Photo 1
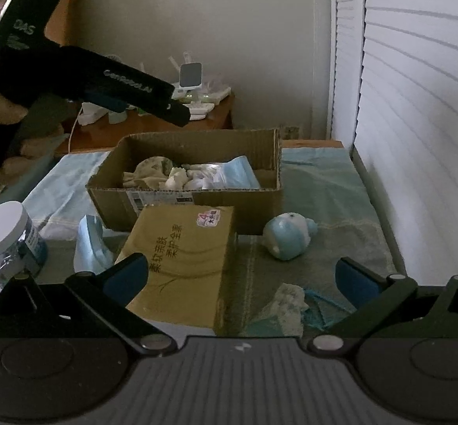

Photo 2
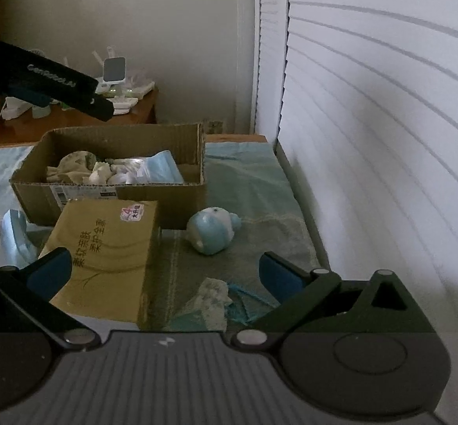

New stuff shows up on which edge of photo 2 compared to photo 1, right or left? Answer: right
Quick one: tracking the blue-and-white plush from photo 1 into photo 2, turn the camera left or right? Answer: left
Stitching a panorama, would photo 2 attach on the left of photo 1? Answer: no
